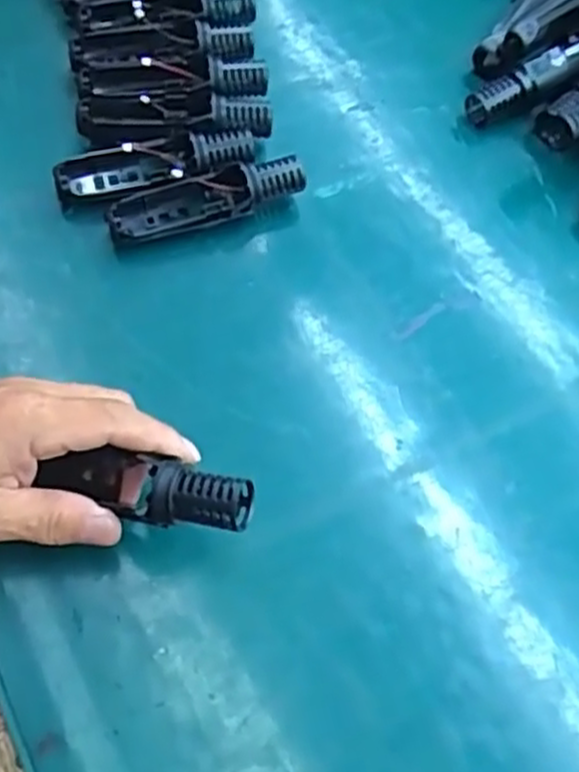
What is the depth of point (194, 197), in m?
0.450
